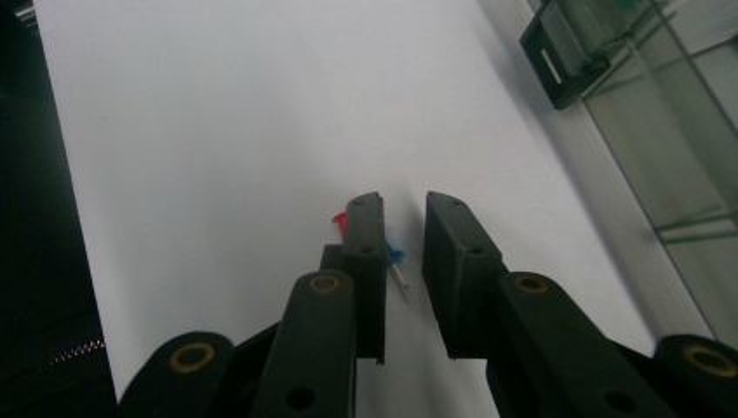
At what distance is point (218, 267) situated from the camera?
122 millimetres

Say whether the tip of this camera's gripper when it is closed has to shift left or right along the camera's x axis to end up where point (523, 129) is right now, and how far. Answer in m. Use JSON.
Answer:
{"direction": "right", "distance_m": 0.041}

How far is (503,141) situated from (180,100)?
4.44 inches

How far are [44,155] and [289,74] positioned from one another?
4.03 inches

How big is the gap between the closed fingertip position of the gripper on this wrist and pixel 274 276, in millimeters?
41

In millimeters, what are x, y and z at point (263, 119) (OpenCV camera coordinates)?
(-36, -31, 130)

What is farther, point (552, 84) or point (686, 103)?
point (552, 84)

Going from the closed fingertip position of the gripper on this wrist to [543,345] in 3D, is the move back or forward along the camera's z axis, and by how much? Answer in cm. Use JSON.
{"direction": "back", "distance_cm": 5.8}

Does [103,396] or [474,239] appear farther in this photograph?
[103,396]

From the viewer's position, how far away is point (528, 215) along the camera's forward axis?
116mm

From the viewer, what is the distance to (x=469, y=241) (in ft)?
0.255

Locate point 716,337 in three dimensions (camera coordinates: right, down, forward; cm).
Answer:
(9.6, 3.5, 10.4)

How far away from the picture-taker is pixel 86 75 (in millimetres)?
139

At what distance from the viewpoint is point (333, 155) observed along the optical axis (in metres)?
0.125

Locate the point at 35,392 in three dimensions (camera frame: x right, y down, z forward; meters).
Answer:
(-0.113, 0.062, 0.128)

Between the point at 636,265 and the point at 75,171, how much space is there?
0.186 meters

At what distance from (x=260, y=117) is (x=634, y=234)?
12.5cm

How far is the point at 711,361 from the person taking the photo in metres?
0.055

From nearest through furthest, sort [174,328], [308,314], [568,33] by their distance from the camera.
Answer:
[308,314] → [568,33] → [174,328]

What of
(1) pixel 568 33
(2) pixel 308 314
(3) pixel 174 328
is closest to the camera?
(2) pixel 308 314

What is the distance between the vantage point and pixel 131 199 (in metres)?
0.129

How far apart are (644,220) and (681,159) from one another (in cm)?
2.2

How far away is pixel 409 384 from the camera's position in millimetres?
111

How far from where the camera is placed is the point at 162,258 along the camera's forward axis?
0.124 m

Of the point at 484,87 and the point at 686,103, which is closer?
the point at 686,103

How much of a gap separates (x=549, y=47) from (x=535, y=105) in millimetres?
19

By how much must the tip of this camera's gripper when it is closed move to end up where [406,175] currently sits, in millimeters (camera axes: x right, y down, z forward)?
(4, -19, 10)
